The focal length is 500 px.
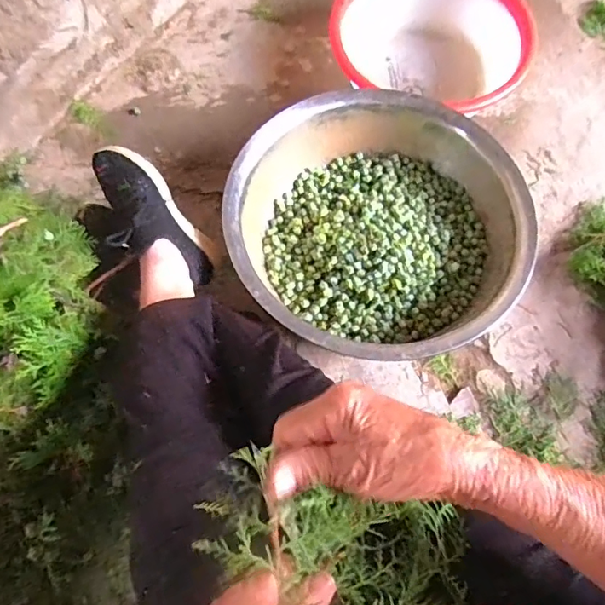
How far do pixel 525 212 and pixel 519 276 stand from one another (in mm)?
107

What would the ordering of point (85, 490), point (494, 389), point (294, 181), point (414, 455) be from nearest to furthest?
point (414, 455), point (85, 490), point (494, 389), point (294, 181)

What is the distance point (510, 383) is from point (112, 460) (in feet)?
1.976

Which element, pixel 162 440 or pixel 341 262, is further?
pixel 341 262

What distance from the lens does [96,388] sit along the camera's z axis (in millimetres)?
656

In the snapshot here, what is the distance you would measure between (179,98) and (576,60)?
801 mm

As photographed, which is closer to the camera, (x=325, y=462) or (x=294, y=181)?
(x=325, y=462)

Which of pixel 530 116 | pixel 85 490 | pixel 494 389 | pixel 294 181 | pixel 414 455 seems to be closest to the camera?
pixel 414 455

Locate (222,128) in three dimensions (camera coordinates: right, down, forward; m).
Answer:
(-0.152, -0.333, 0.957)

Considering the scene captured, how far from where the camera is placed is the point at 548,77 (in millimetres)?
1005

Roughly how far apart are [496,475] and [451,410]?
52.6 cm

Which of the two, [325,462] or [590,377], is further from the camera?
[590,377]

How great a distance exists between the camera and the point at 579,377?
800 millimetres

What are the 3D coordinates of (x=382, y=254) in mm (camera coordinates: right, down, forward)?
(124, -75, 780)

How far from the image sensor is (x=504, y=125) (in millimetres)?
984

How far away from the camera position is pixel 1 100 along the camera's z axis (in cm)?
85.4

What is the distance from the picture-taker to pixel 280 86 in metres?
0.972

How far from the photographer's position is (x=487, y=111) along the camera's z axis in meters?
1.001

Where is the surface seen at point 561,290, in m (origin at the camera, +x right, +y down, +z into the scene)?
(0.438, -0.019, 0.849)

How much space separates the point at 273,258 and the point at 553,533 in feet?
2.030

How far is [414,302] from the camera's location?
776 mm

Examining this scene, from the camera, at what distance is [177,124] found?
0.950 m

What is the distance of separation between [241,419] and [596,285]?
62.9 cm
